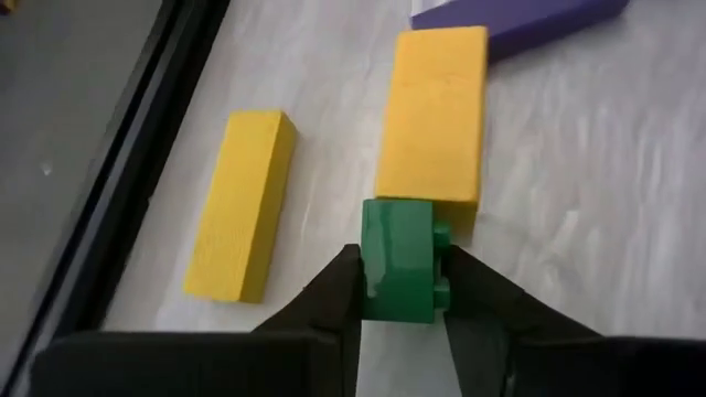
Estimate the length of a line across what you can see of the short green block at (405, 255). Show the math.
Real size: about 3.2 cm
Edge pixels: (404, 321), (406, 198)
Apparent size = sqrt((406 - 404)^2 + (321 - 198)^2) = 123 px
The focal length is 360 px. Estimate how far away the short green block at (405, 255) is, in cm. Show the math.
Depth = focal length * real size / apparent size = 360 * 3.2 / 123 = 9.4 cm
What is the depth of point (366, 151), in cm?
14.3
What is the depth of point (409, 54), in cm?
11.6
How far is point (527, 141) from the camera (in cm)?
12.8
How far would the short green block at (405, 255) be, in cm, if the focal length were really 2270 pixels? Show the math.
Depth = focal length * real size / apparent size = 2270 * 3.2 / 123 = 59.1 cm
